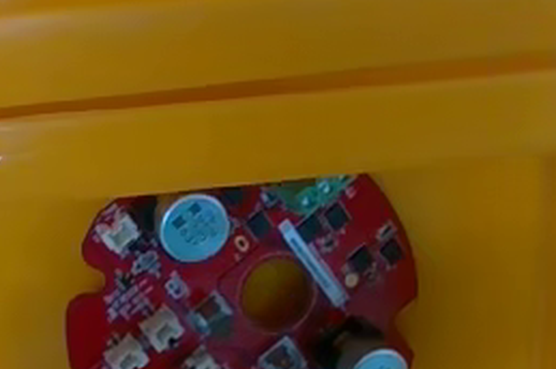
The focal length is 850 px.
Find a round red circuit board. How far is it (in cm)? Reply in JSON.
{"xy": [241, 333], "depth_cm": 21.0}
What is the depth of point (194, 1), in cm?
13.4
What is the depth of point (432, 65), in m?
0.140
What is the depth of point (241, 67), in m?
0.137
